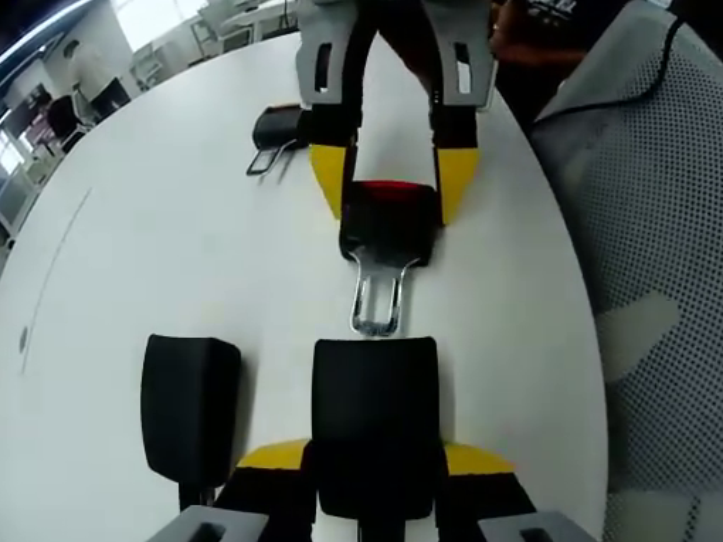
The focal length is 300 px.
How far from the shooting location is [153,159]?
277 mm

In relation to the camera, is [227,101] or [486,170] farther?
[227,101]

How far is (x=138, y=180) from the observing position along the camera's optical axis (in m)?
0.26

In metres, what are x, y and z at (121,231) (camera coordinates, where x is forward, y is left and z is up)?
(0.221, 0.232, 0.044)

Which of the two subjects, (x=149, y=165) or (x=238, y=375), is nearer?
(x=238, y=375)

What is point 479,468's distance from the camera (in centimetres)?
7.2

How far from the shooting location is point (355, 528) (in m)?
0.10

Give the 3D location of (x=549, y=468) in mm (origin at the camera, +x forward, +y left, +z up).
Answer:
(99, -89, -92)

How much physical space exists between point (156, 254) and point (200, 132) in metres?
0.17

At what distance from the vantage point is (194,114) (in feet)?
1.04

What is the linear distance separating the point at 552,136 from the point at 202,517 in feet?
0.99

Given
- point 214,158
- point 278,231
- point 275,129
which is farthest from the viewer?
point 214,158

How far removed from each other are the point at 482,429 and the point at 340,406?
0.223 ft

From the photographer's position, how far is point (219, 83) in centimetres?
37.1

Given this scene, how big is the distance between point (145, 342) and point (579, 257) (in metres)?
0.30

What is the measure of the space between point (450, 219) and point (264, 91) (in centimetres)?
29.1

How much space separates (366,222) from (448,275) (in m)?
0.05

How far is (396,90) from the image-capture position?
26.3cm

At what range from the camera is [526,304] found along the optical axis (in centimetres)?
14.2

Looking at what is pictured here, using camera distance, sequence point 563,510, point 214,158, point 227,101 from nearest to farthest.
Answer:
point 563,510
point 214,158
point 227,101

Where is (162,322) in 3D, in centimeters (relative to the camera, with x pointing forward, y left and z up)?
(16.4, 13.1, -3.1)

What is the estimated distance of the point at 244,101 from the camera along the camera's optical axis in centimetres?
30.2
